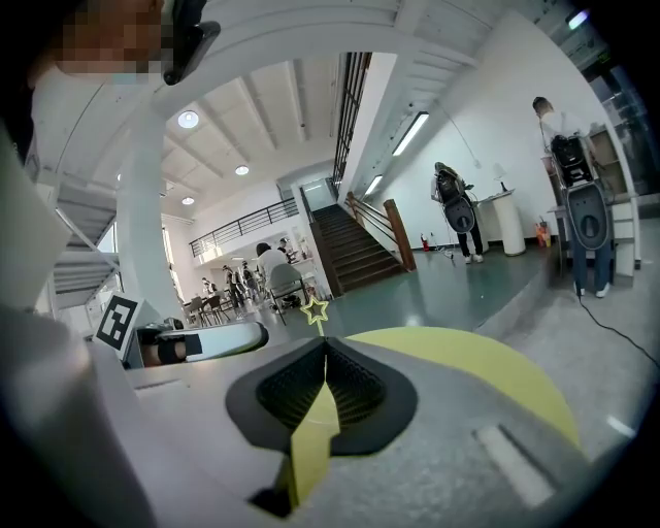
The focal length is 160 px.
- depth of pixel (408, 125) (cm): 210
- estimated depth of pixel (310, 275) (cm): 264
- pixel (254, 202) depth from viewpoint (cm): 628
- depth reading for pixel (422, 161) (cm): 257
